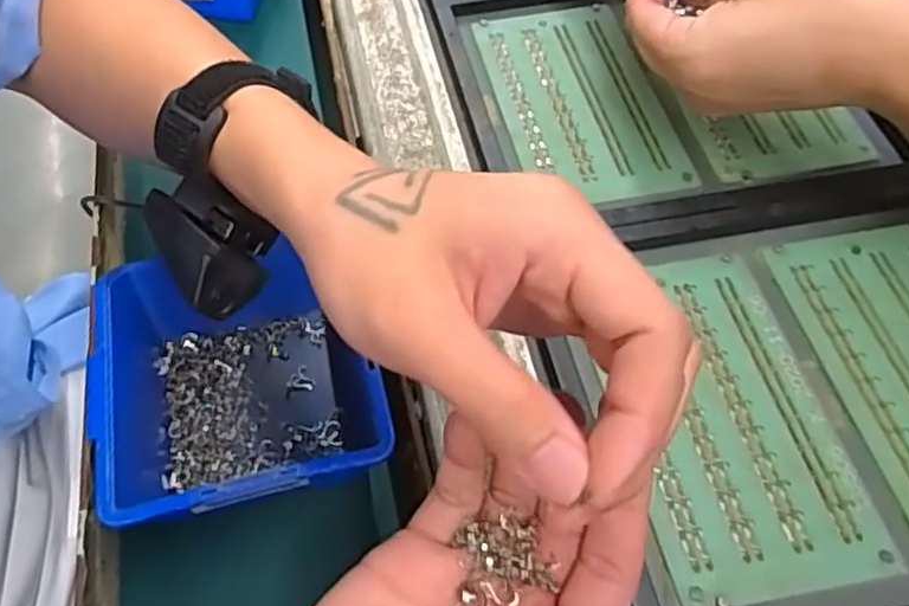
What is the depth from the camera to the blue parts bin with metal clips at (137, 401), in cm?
36.0
